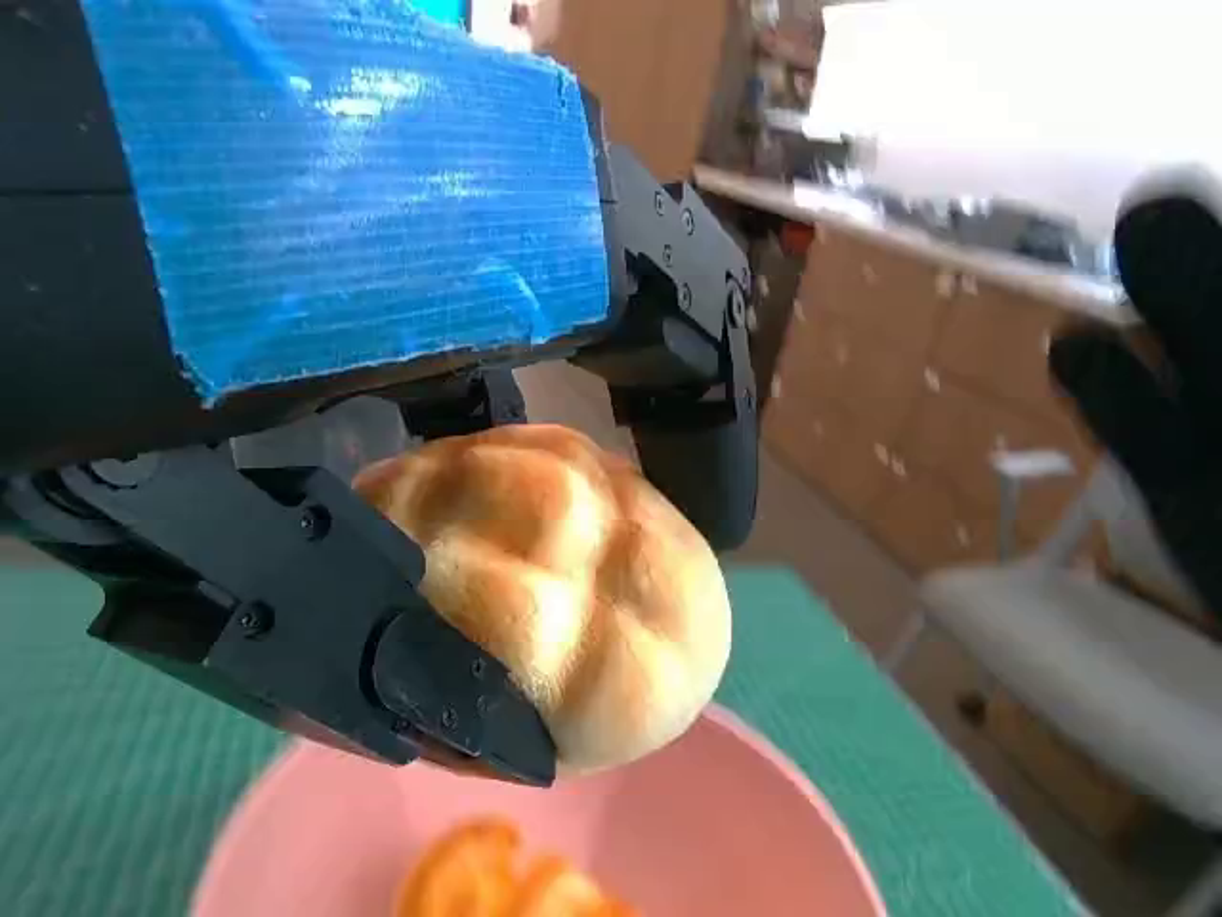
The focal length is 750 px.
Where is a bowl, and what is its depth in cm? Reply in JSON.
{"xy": [711, 830], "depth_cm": 28.9}
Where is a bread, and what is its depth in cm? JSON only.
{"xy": [566, 564], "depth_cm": 12.3}
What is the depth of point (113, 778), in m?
0.322
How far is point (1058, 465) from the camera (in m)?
1.217
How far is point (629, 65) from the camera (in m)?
3.178
